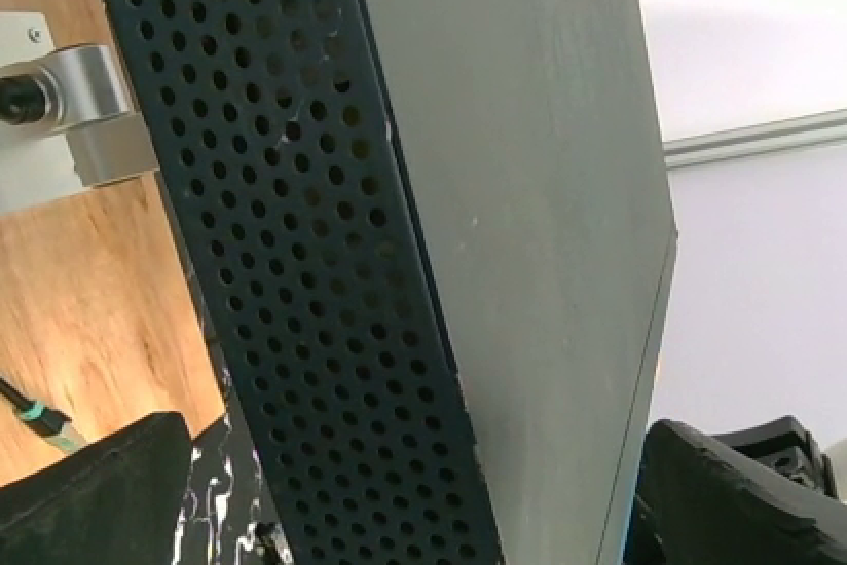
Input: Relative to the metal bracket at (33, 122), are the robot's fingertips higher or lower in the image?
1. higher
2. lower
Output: 2. lower
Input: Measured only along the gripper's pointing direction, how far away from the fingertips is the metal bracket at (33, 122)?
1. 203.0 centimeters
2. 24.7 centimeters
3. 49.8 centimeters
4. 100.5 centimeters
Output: 2. 24.7 centimeters
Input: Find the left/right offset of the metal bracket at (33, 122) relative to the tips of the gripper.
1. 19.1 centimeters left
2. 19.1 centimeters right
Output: 1. 19.1 centimeters left
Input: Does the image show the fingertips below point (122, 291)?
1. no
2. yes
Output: 2. yes
